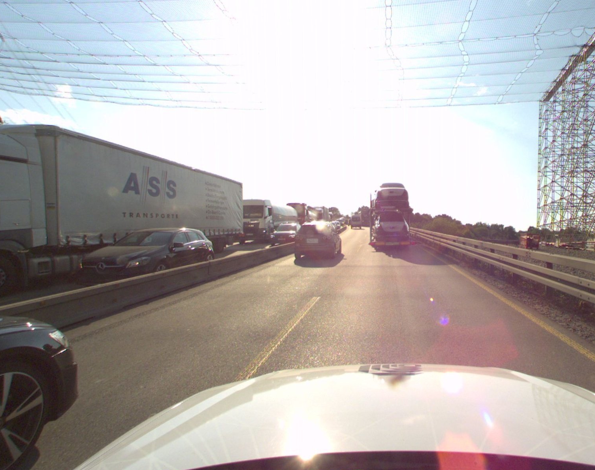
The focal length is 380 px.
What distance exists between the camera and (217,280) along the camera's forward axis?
1137cm

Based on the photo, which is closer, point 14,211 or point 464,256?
point 14,211

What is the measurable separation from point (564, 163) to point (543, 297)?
102 ft

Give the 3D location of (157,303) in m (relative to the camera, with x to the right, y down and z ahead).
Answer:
(-2.61, 1.31, 8.31)

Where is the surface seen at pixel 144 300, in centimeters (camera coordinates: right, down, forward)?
(-291, 127, 857)

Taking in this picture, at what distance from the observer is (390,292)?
8.19m

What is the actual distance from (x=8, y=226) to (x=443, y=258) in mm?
13408

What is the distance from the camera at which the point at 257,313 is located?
22.9 ft

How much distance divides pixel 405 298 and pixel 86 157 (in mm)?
9836

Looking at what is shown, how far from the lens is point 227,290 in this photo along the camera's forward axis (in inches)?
382

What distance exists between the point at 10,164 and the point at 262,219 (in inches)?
763

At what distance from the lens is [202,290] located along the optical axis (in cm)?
980

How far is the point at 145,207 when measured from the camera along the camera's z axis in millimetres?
14860

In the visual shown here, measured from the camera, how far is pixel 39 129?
1110 cm

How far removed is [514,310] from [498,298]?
93cm

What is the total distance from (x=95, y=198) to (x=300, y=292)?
7.19 metres

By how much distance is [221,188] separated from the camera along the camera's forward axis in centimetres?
2134

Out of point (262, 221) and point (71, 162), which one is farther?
point (262, 221)

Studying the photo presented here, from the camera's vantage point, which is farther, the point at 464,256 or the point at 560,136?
the point at 560,136

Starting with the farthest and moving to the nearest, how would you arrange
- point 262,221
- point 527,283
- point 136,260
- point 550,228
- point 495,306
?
point 550,228 > point 262,221 > point 136,260 > point 527,283 > point 495,306

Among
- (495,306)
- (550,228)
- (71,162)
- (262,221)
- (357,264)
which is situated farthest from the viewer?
(550,228)

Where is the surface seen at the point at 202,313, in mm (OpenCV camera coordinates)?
(-1511, 1289, 7049)

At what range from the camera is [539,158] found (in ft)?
122
